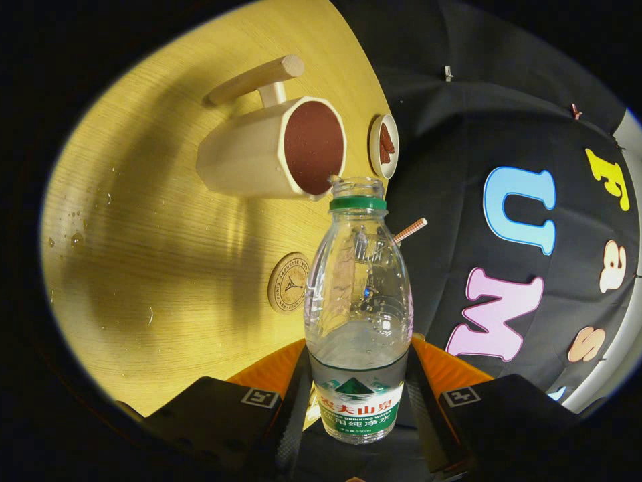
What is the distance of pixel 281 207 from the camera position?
0.277 m

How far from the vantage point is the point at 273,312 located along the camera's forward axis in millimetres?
281

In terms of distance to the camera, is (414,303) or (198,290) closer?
(198,290)

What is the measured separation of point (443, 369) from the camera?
0.081 meters

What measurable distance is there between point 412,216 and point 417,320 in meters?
0.381

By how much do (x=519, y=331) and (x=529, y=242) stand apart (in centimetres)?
33.4

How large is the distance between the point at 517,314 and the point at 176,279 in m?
0.803

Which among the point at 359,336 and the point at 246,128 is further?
the point at 246,128

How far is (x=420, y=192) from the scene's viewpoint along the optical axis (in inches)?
24.85

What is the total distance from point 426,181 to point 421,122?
0.301 m

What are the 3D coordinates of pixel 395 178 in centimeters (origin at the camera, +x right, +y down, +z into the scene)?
(24.3, -24.5, 67.9)

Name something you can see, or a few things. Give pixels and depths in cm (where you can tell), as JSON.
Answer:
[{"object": "striped straw", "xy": [409, 230]}, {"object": "clear plastic bottle", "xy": [358, 295]}, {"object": "cream cup", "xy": [274, 150], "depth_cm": 12.2}, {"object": "small cream dish", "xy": [385, 145], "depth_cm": 51.2}, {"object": "wooden table", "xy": [148, 268]}, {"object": "round wooden coaster", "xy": [289, 282], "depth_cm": 30.2}]

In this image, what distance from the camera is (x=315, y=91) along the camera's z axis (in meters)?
0.268

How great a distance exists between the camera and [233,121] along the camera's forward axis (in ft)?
0.485

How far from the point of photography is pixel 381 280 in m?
0.100

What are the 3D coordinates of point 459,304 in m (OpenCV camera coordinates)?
(0.406, 0.218, 0.535)

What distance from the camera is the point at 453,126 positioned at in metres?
0.583

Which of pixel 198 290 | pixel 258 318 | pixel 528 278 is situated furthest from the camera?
pixel 528 278
